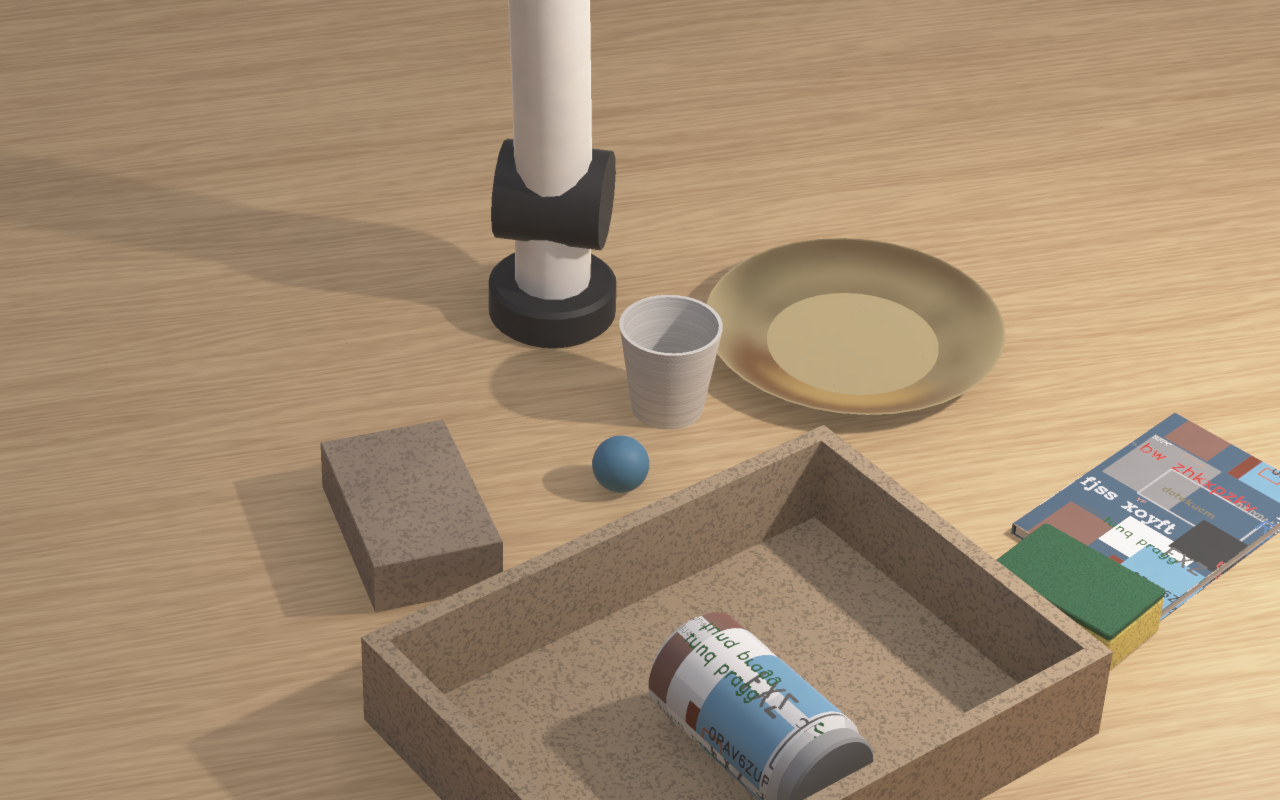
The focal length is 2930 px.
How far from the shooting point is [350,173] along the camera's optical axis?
252.0 centimetres

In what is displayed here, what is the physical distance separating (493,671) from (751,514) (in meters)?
0.23

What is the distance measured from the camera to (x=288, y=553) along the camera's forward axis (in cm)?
211.9

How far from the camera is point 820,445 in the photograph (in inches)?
83.65

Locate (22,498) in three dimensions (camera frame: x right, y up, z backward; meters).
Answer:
(-0.455, -0.073, -2.159)

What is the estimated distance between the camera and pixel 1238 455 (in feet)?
7.31

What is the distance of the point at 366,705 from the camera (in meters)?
1.97

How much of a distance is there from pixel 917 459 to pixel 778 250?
0.26 m

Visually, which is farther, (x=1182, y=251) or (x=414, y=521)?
(x=1182, y=251)

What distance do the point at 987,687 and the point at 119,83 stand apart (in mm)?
1046

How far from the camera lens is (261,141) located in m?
2.56

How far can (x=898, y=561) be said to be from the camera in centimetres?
209.6

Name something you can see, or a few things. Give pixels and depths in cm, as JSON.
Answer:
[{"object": "jar", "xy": [753, 711], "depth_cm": 189.4}, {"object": "cup", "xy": [669, 358], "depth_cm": 219.4}]

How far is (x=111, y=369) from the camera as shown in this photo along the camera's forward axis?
2.29 metres

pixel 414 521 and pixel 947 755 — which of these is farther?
pixel 414 521

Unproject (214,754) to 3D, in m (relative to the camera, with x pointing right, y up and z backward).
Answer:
(-0.284, -0.236, -1.954)

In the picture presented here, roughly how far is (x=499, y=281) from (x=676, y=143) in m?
0.31

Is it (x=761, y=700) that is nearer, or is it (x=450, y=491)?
(x=761, y=700)
